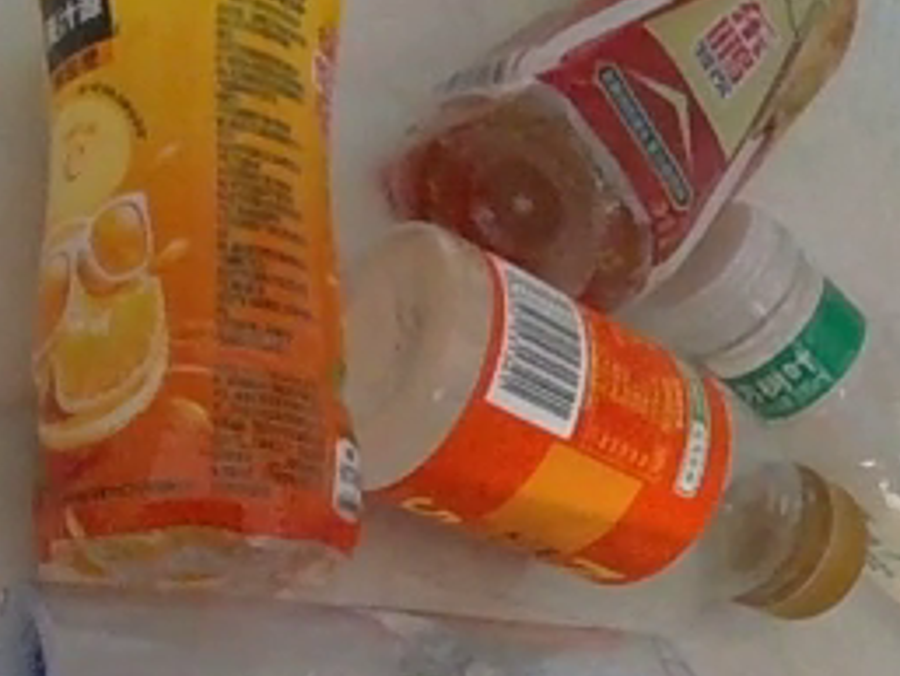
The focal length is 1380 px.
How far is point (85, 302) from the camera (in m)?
0.245
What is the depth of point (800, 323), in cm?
36.2
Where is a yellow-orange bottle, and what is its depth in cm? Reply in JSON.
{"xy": [194, 436], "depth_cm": 23.4}
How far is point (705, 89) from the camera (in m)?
0.326
